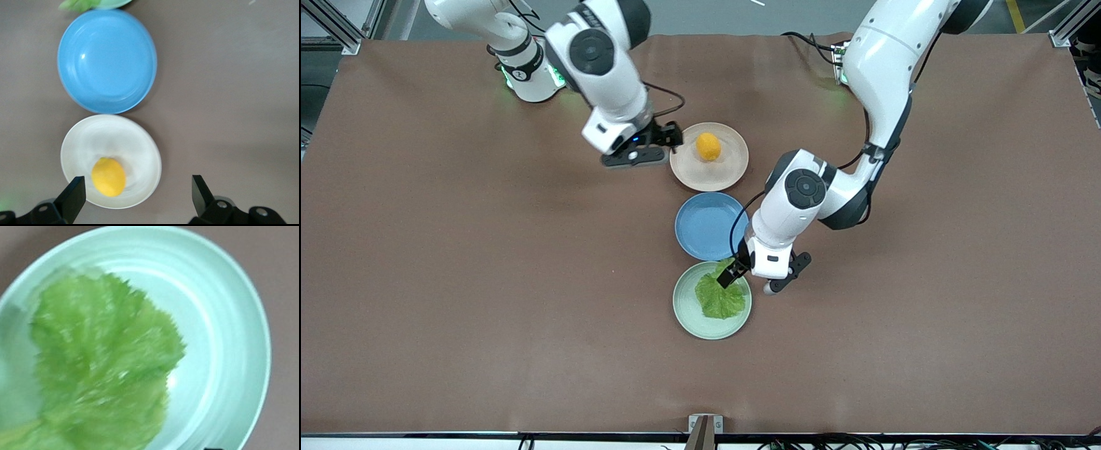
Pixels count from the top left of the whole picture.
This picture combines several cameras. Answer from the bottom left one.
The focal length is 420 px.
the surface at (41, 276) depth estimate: 22.2 cm
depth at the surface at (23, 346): 23.6 cm
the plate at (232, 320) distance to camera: 28.4 cm
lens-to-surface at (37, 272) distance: 21.7 cm
